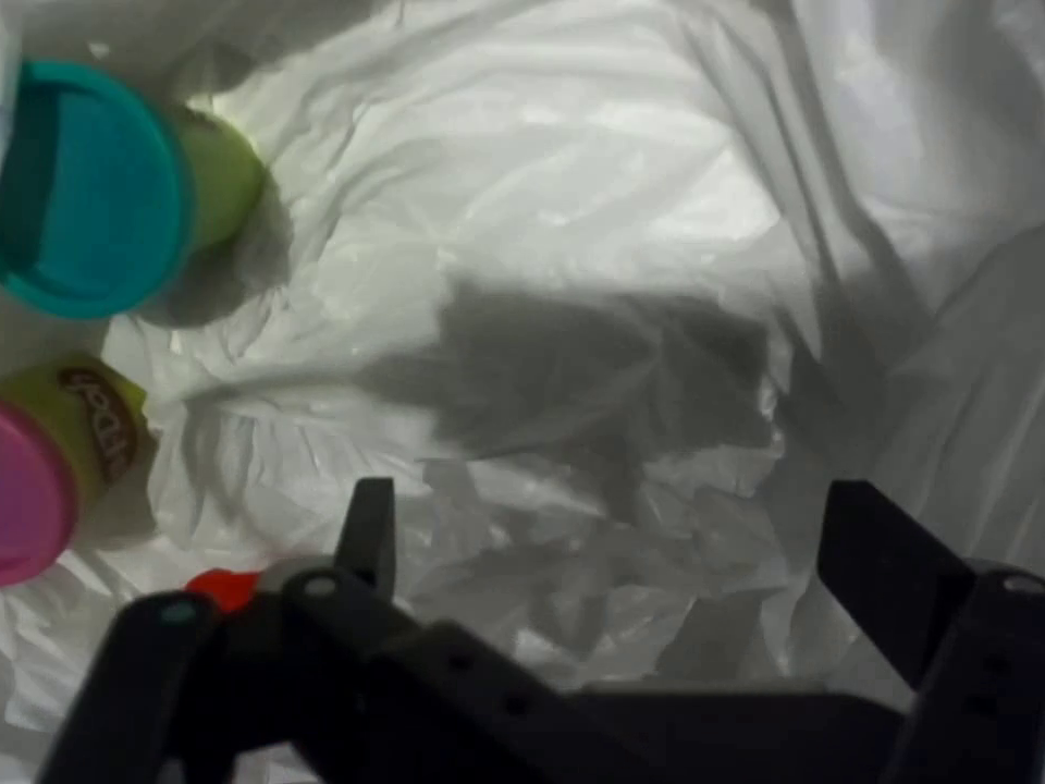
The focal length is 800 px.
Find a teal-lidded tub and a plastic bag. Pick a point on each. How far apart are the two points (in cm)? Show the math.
Teal-lidded tub: at (103, 192), depth: about 15.8 cm
Plastic bag: at (521, 195), depth: about 19.0 cm
Offset in the image plane: about 8.5 cm
Depth offset = 19.0 - 15.8 = 3.2 cm
Straight-line distance = sqrt(offset in the image plane^2 + depth offset^2) = sqrt(8.5^2 + 3.2^2) = 9.1 cm
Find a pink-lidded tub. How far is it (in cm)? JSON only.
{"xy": [26, 468], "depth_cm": 18.1}
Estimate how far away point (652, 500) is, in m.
0.203
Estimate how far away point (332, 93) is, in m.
0.187
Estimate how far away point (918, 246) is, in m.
0.165
